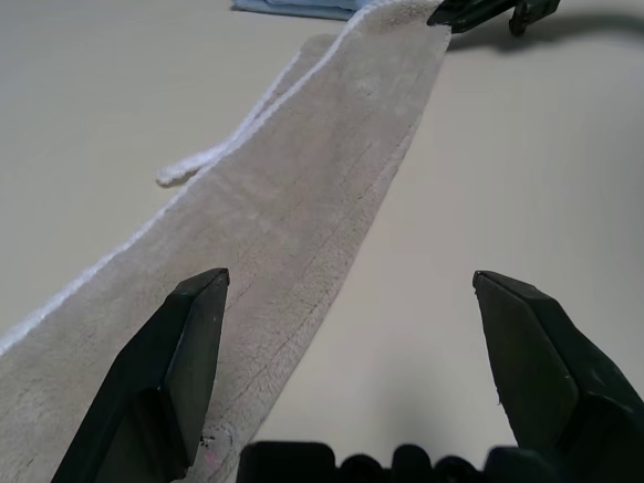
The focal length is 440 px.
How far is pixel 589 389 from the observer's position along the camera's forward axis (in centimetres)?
7.4

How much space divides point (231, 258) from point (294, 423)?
9.7cm

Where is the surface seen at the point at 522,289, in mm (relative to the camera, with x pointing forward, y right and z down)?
(107, 49, 12)

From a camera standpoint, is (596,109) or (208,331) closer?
(208,331)

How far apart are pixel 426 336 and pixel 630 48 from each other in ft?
1.226

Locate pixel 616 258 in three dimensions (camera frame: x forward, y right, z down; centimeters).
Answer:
(23.6, 15.8, 0.9)

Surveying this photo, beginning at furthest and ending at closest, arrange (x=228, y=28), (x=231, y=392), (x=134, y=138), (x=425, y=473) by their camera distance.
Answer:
(x=228, y=28)
(x=134, y=138)
(x=231, y=392)
(x=425, y=473)

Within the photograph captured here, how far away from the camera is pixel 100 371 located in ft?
0.645

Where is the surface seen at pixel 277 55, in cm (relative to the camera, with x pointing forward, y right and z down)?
(42.1, -4.4, -18.0)

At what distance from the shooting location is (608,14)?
1.483ft

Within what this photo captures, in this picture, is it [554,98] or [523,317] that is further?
[554,98]

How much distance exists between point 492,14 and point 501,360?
371 mm

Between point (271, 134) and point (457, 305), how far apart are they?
18.2 centimetres

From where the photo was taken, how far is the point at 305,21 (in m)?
0.472

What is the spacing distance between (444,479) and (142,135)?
0.336 meters

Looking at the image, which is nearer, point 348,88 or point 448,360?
point 448,360

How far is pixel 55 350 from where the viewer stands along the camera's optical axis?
0.206 meters

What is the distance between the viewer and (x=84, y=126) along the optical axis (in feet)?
1.144

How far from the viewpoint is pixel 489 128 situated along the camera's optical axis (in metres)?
0.322

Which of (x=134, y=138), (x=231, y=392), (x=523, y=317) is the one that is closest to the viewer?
(x=523, y=317)

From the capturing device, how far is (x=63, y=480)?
2.34 inches

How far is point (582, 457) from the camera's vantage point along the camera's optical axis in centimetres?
7.7

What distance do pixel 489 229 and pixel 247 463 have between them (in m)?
0.223
